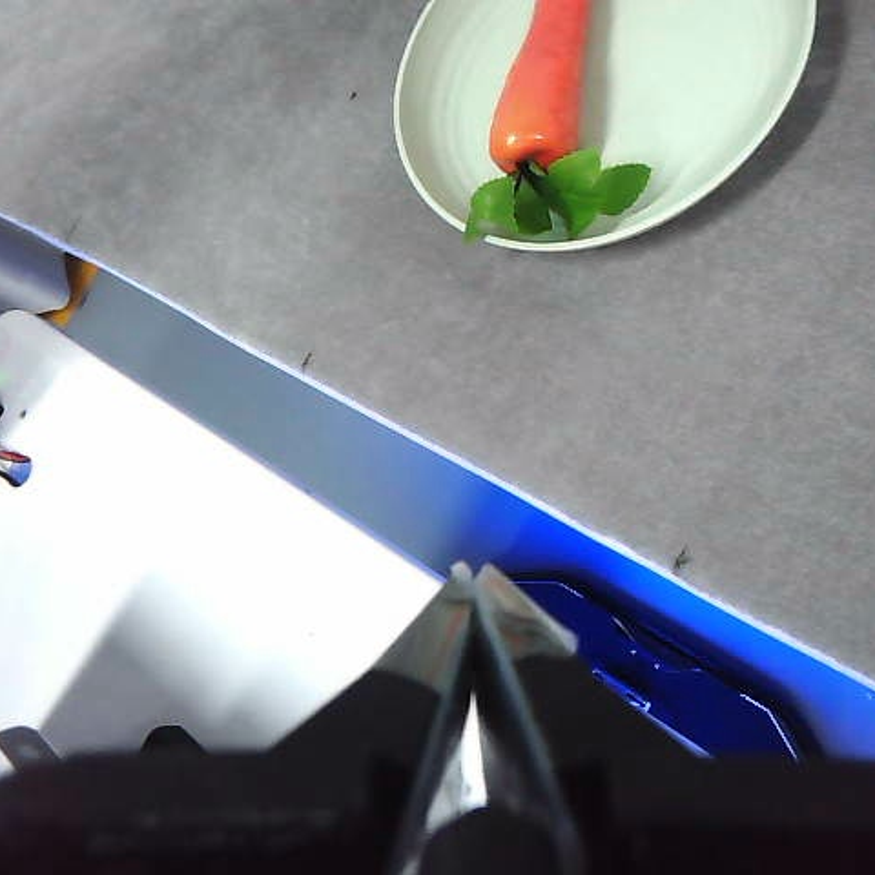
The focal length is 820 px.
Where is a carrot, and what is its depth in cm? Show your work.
Pixel: (536, 117)
Endpoints: (505, 82), (580, 89)
Span in pixels = √((580 - 505)² + (89 - 82)²) = 75 px
True span ≈ 3.4 cm
Distance from the camera = focal length · true span / span in pixels = 820 · 3.4 / 75 = 37.2 cm
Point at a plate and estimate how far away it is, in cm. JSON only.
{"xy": [689, 81], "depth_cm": 37.9}
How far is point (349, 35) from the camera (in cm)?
47.6
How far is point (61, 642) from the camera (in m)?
0.429
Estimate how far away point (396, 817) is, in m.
0.067
